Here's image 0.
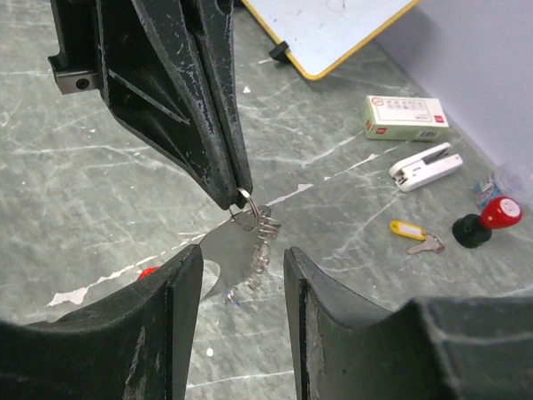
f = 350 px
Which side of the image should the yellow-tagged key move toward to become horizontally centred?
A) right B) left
B)
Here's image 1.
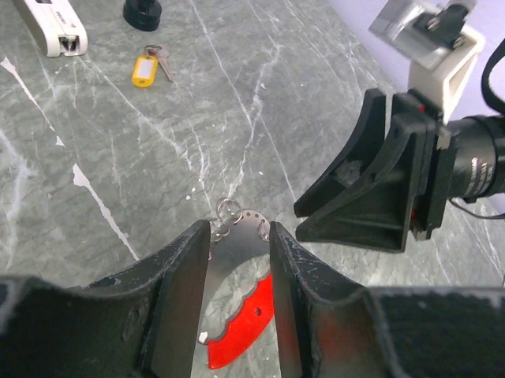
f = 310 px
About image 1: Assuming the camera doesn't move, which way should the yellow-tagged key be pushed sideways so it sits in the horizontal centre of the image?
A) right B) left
A)
